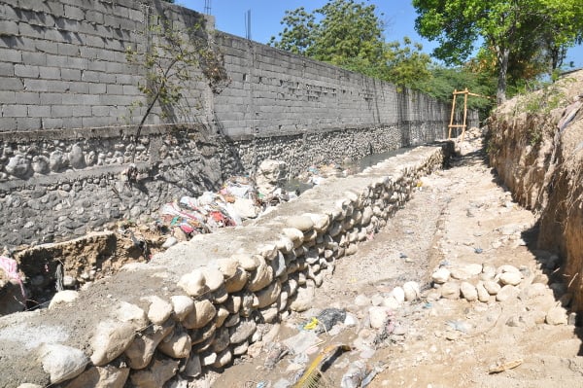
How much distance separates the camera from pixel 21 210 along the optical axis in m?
4.82

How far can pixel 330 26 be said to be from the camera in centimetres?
3177

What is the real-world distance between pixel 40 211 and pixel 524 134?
7.26 meters

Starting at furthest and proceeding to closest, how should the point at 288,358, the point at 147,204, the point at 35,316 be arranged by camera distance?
1. the point at 147,204
2. the point at 288,358
3. the point at 35,316

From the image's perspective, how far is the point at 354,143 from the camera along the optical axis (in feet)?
50.1

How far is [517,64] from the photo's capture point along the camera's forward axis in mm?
20969

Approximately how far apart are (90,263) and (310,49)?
30943 millimetres

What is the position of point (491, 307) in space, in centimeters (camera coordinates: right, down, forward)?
(175, 100, 354)

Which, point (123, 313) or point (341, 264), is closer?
point (123, 313)

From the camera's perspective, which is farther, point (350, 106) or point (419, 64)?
point (419, 64)

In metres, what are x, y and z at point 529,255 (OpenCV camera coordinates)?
(2.48, 0.64, 4.21)

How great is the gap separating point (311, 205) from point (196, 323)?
9.28 ft

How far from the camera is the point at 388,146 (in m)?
18.8

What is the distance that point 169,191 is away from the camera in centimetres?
692

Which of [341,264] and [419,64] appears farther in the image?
[419,64]

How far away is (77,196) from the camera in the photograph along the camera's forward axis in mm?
5445

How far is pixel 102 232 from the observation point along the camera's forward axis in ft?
18.0

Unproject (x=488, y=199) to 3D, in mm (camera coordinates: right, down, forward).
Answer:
(3508, 104, 7199)

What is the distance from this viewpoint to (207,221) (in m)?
6.42

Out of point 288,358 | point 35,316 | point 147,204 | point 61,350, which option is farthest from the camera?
point 147,204

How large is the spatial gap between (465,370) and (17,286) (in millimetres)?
4370

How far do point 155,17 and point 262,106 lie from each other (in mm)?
3579

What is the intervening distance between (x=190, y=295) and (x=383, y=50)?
98.3 ft
